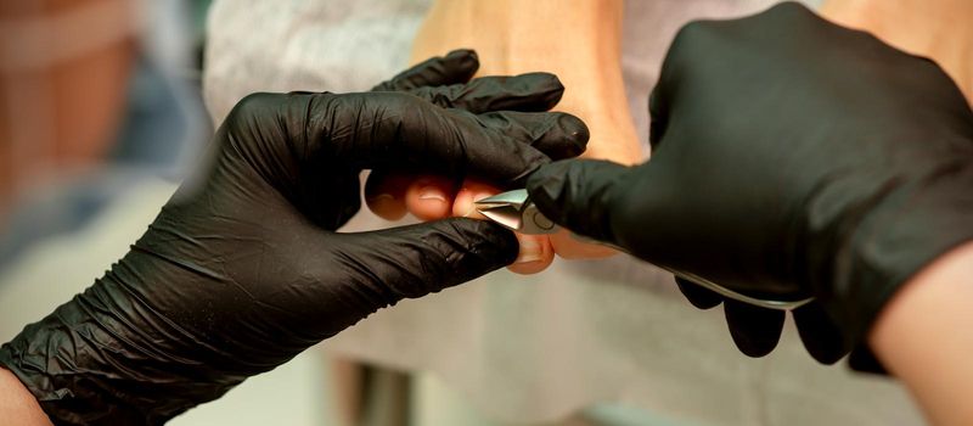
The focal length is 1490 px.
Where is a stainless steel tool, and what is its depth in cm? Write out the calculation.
Location: (539, 223)
Edge pixels: (478, 201), (806, 303)
Size in pixels = √((806 − 478)² + (303 − 201)²) = 343 px
Real size ≈ 11.8 cm
Depth = focal length × real size / size in pixels = 1490 × 11.8 / 343 = 51.3 cm
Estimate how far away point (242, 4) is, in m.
0.661
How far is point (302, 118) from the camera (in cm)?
52.3
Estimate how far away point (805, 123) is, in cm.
43.4
